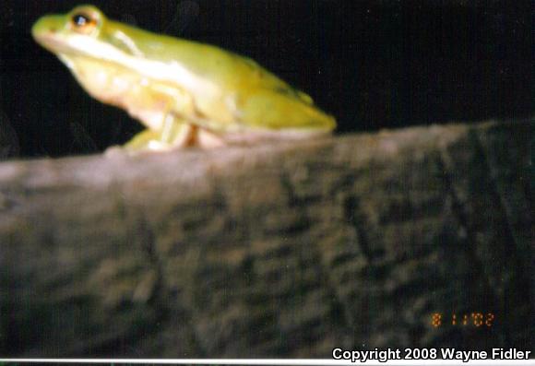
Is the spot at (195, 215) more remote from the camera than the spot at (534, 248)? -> No
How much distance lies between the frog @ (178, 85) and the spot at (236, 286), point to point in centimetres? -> That's roughly 3.5 centimetres.
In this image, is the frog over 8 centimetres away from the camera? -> Yes
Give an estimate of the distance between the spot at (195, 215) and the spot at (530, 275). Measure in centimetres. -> Looks like 5.8 centimetres.
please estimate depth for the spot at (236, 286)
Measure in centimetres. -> 10.0 centimetres.
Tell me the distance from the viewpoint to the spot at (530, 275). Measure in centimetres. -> Close to 11.7 centimetres.
